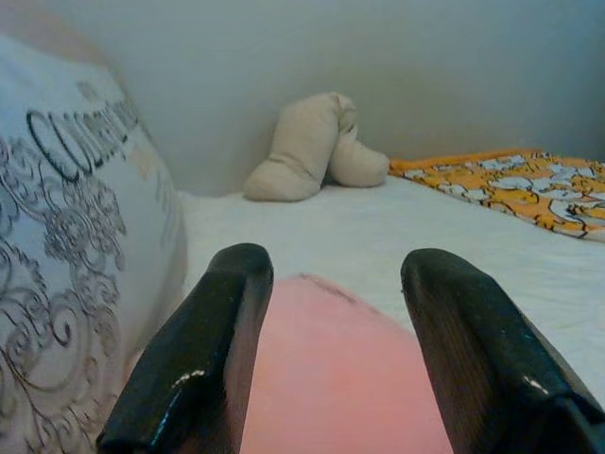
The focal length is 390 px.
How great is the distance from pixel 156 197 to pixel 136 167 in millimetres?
56

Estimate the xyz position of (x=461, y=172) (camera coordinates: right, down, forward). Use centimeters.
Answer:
(54.5, -19.7, 136.6)

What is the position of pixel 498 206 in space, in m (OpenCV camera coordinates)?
(0.512, -0.058, 1.033)

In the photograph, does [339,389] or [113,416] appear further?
[339,389]

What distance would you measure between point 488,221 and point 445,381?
961 millimetres

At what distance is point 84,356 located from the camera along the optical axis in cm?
22.6

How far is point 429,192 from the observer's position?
1.195 meters

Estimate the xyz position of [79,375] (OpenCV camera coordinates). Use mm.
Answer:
(-129, 83, 214)

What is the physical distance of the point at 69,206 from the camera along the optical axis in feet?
0.901

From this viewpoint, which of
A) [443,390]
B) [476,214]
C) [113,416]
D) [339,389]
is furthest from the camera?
[476,214]

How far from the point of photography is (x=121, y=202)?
394mm

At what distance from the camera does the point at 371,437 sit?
0.738 feet

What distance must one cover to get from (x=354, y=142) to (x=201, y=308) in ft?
3.930

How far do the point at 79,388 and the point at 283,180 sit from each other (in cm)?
92.2

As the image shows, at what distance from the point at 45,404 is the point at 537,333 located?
21.3cm

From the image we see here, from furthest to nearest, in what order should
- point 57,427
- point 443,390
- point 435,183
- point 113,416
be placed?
point 435,183
point 57,427
point 443,390
point 113,416

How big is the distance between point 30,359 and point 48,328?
2.3cm

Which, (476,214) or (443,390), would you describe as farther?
(476,214)

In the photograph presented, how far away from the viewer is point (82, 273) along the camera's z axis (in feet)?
0.843

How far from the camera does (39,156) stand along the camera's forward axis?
0.861ft

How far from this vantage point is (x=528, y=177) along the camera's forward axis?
128.9 centimetres

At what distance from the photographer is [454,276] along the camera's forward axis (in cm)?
8.1

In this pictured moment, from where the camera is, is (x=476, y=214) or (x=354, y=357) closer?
(x=354, y=357)
